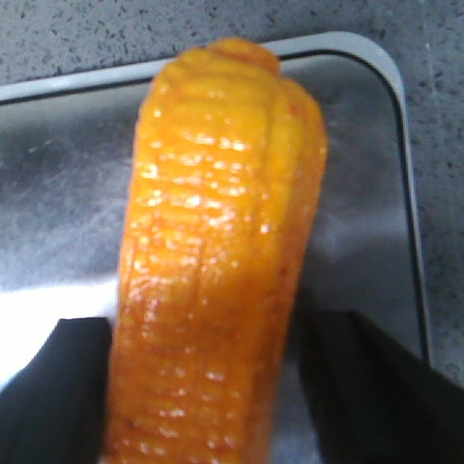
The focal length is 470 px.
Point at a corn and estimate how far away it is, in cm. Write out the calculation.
Location: (217, 242)
Endpoints: (122, 244), (300, 267)
Apparent size = sqrt((300 - 122)^2 + (267 - 244)^2) = 179 px
Actual size: about 3.6 cm
Distance = focal length * actual size / apparent size = 470 * 3.6 / 179 = 9.5 cm
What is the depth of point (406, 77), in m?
0.16
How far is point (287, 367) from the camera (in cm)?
13.6
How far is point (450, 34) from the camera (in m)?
0.16
